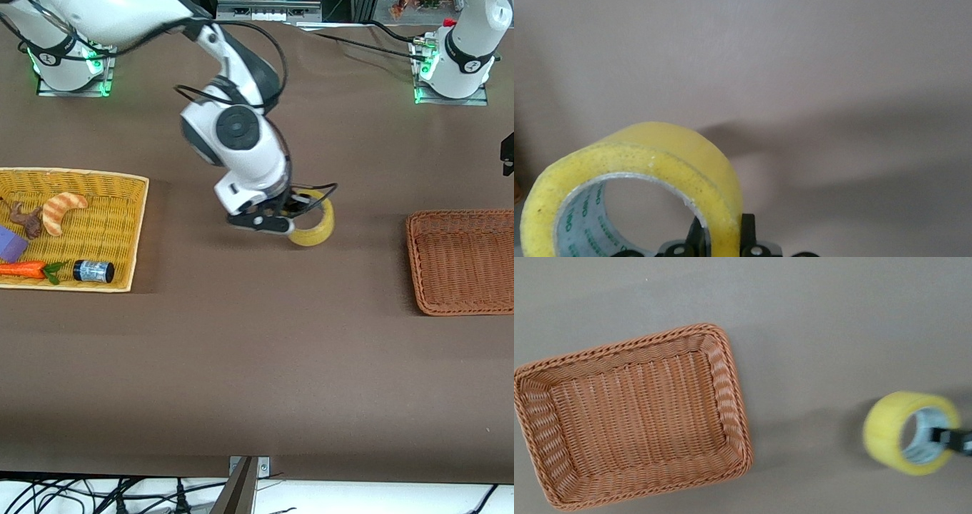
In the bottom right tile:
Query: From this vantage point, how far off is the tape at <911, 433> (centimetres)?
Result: 58.0 centimetres
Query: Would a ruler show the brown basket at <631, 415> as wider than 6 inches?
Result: yep
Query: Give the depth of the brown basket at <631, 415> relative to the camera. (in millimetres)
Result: 579 millimetres
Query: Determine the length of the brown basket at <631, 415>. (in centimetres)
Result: 34.5 centimetres
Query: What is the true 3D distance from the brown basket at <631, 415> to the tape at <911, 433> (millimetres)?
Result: 485 millimetres
